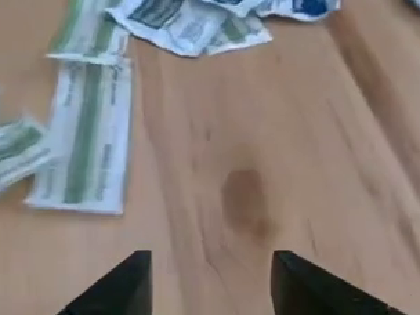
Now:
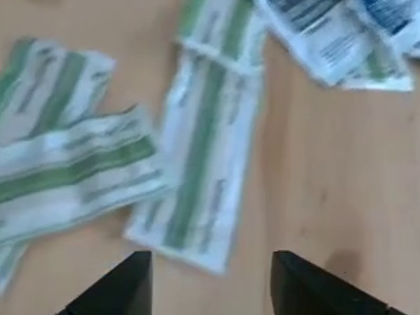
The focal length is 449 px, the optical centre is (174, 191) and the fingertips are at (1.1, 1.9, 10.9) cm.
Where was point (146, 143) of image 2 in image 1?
[33, 133]
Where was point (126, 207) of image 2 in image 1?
[25, 184]
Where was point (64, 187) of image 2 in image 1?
out of view
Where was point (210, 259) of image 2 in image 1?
[107, 202]
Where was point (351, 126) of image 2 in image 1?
[222, 78]
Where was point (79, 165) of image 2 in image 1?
out of view
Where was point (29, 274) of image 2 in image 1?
out of view
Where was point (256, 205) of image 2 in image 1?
[144, 155]
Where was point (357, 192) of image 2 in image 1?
[240, 123]
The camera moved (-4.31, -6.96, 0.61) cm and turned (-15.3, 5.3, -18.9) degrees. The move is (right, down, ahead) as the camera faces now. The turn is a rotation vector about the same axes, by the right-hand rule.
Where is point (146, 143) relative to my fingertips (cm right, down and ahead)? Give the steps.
In image 1: (33, 133)
Lens distortion: small
With the camera's turn undone = (33, 133) rotated by (15.3, -5.3, 18.9) degrees = (23, -56)
Parallax in y = -56 − 143 = -199 px
Pixels from centre = -56 − 191 = -247 px
Depth = (focal length × move down − pixels from centre × move ahead) / parallax = (449 × (-6.96) − (-247) × 0.61) / (-199) = (-3125.04 − (-150.67)) / (-199) = -2974.37 / (-199) = 14.9 cm
Right of the camera = (x − centre x) × depth / focal length = (146 − 174) × 14.9 / 449 = -0.9 cm
Down from the camera = (y − centre y) × depth / focal length = (143 − 191) × 14.9 / 449 = -1.6 cm
From the fingertips = (right, down, depth) − fingertips = (-0.9, -1.6, 14.9) − (1.1, 1.9, 10.9) = (-2.0, -3.5, 4.0) cm
Between the fingers? no
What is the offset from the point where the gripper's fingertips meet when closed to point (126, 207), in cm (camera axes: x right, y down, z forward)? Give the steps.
In image 1: (25, 184)
Lens distortion: small
With the camera's turn undone = (25, 184) rotated by (15.3, -5.3, 18.9) degrees = (0, -1)
Parallax in y = -1 − 207 = -208 px
Pixels from centre = -1 − 191 = -192 px
Depth = (focal length × move down − pixels from centre × move ahead) / parallax = (449 × (-6.96) − (-192) × 0.61) / (-208) = (-3125.04 − (-117.12)) / (-208) = -3007.92 / (-208) = 14.5 cm
Right of the camera = (x − centre x) × depth / focal length = (126 − 174) × 14.5 / 449 = -1.6 cm
Down from the camera = (y − centre y) × depth / focal length = (207 − 191) × 14.5 / 449 = 0.5 cm
From the fingertips = (right, down, depth) − fingertips = (-1.6, 0.5, 14.5) − (1.1, 1.9, 10.9) = (-2.7, -1.4, 3.6) cm
Between the fingers? no
